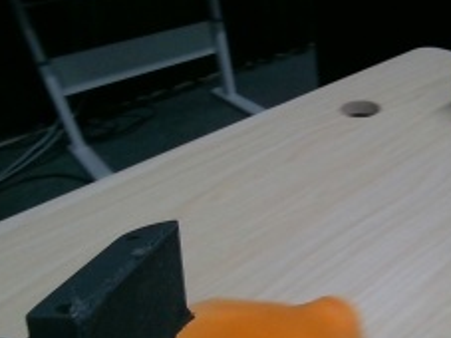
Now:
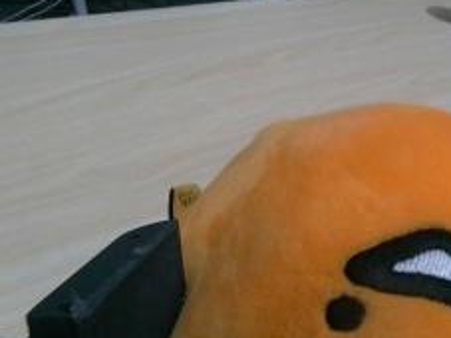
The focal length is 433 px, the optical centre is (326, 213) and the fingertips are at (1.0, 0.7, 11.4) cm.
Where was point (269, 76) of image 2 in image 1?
[197, 222]
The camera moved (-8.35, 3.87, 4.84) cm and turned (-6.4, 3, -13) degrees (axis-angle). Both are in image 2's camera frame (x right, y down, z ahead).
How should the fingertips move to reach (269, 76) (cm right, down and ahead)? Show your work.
In image 1: (197, 222)
Lens distortion: small
With the camera's turn undone = (197, 222) rotated by (6.4, -3, 13) degrees = (178, 141)
Shift in x = 178 - 269 = -91 px
Pixels from centre = 178 - 326 = -148 px
Depth = (focal length · move right - pixels from centre · move ahead) / shift = (433 · (-8.35) - (-148) · 4.84) / (-91) = (-3615.55 - (-716.32)) / (-91) = -2899.23 / (-91) = 31.9 cm
Right of the camera = (x - centre x) · depth / focal length = (269 - 326) · 31.9 / 433 = -4.2 cm
Down from the camera = (y - centre y) · depth / focal length = (76 - 213) · 31.9 / 433 = -10.1 cm
Offset = (right, down, depth) - fingertips = (-4.2, -10.1, 31.9) - (1.0, 0.7, 11.4) = (-5.2, -10.8, 20.5) cm
Would the fingertips close on that exact spot? no
